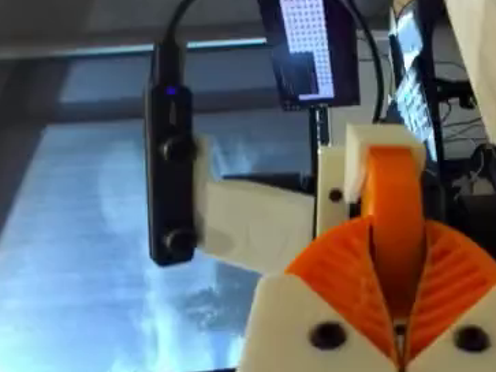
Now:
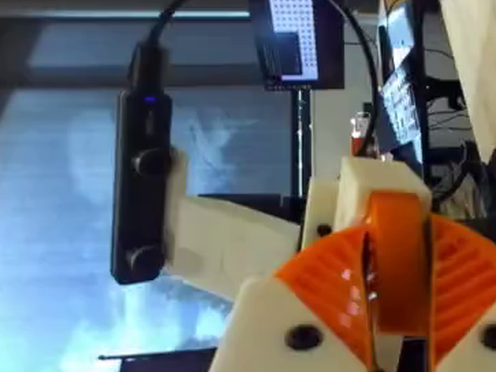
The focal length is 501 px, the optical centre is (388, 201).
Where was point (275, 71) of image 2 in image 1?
[292, 92]
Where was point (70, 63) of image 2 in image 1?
[98, 98]
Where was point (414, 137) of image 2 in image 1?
[428, 135]
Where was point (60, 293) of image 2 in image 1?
[96, 318]
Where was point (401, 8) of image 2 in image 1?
[408, 12]
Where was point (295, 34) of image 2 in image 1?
[310, 54]
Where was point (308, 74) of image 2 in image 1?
[324, 93]
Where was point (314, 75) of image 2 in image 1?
[331, 94]
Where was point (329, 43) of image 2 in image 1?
[344, 59]
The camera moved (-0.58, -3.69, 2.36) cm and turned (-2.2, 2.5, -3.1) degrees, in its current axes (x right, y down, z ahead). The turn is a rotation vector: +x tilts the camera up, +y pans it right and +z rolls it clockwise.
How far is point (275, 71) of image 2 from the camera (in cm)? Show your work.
Same point in image 1: (292, 92)
Lens distortion: small
Without the rotation = (292, 92) rotated by (2.2, -2.5, 3.1) degrees = (275, 65)
Shift in y = 65 - 71 = -6 px, too small to triangulate
Depth ≈ 214.4 cm
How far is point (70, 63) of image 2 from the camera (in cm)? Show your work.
Same point in image 1: (98, 98)
Lens distortion: small
Without the rotation = (98, 98) rotated by (2.2, -2.5, 3.1) degrees = (72, 58)
Shift in y = 58 - 63 = -5 px, too small to triangulate
Depth ≈ 303.5 cm
